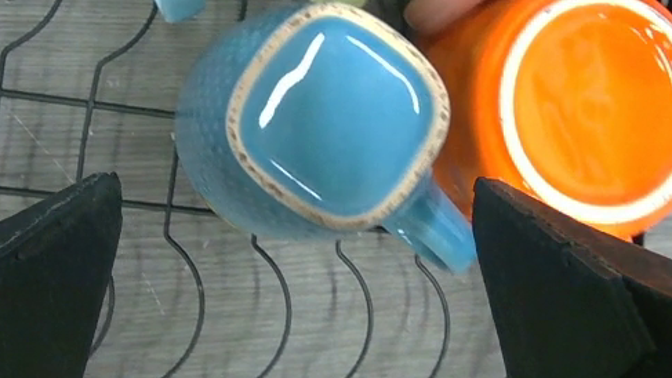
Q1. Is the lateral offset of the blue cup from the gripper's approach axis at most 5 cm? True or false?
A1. True

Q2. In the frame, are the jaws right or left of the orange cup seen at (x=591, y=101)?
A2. Left

